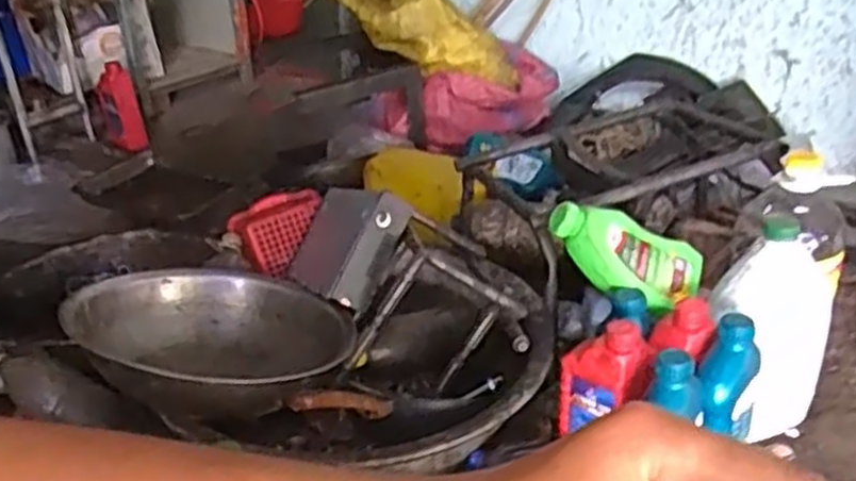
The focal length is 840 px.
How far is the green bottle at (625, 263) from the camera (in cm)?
116.6
